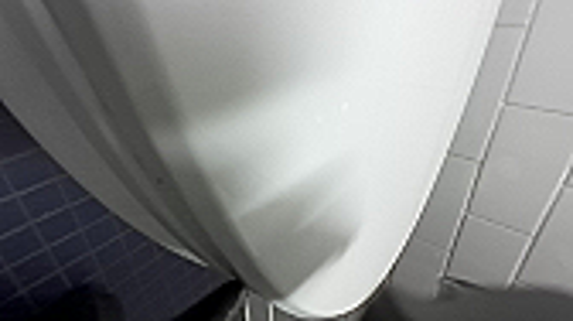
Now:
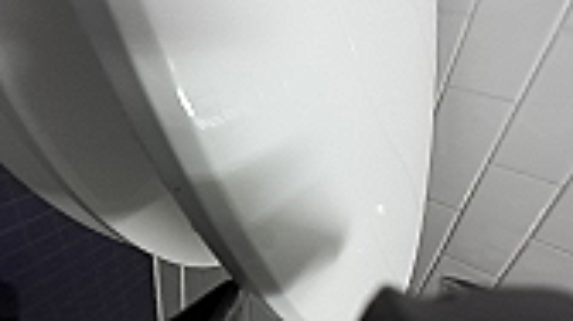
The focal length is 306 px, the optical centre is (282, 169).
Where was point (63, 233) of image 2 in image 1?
[157, 244]
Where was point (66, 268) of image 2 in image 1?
[162, 277]
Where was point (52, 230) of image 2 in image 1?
[148, 241]
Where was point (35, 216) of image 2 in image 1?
[133, 229]
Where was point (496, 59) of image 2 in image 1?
out of view
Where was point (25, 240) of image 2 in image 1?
[126, 252]
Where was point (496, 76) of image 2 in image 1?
out of view
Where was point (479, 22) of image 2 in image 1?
out of view
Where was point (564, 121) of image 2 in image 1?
out of view
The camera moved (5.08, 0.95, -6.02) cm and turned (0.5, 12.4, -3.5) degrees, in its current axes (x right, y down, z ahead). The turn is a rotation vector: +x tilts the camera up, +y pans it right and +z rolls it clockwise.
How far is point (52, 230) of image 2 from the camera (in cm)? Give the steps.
Same point in image 1: (148, 241)
Lens distortion: small
Without the rotation = (148, 241) rotated by (-0.5, -12.4, 3.5) degrees = (54, 242)
Parallax in y = 242 - 230 = 12 px
Pixels from centre = 242 - 169 = 73 px
Depth = (focal length * move down - pixels from centre * move ahead) / parallax = (306 * 0.95 - 73 * (-6.02)) / 12 = (290.7 - (-439.46)) / 12 = 730.16 / 12 = 60.8 cm
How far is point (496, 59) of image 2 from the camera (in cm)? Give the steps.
Same point in image 1: out of view, so can't triangulate
Depth ~ 36.7 cm
